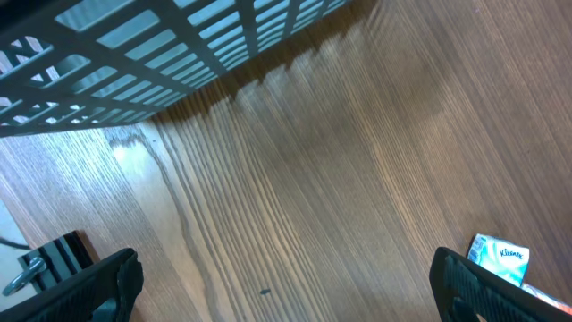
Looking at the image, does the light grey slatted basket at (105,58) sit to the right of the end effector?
No.
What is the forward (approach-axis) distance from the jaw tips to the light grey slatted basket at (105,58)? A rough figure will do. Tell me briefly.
3 inches from the fingertips.
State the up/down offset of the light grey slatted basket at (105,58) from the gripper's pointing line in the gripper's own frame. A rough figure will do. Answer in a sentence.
Shift 2 inches up to line up.
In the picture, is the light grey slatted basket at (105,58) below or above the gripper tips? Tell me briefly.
The light grey slatted basket at (105,58) appears above the gripper tips in the picture.
